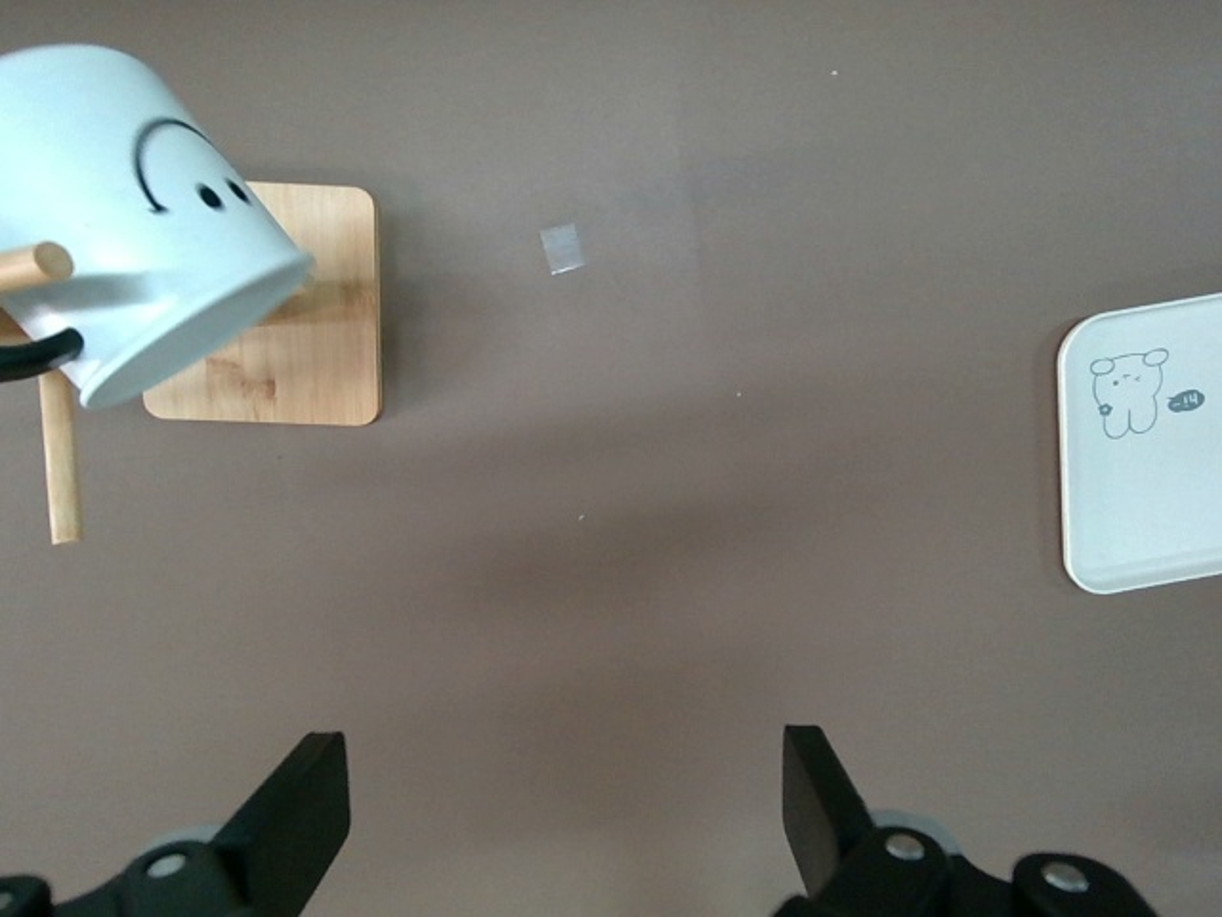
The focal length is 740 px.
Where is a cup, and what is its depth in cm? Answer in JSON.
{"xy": [111, 172], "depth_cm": 22.9}
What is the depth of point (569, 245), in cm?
50.7
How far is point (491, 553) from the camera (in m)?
0.550
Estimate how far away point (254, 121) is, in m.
0.480
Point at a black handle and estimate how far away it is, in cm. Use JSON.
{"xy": [23, 362], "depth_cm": 22.5}
